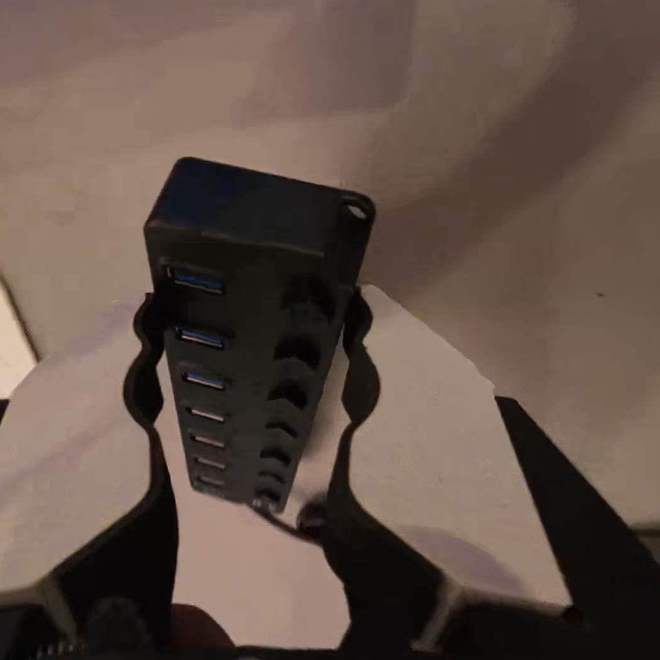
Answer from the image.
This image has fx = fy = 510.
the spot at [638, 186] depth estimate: 18cm
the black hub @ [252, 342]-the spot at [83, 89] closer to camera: the black hub @ [252, 342]
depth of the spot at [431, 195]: 19cm
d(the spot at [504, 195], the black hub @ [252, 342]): 11cm
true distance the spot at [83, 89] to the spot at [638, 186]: 22cm
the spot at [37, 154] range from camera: 23cm
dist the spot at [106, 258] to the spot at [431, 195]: 16cm
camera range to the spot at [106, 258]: 24cm
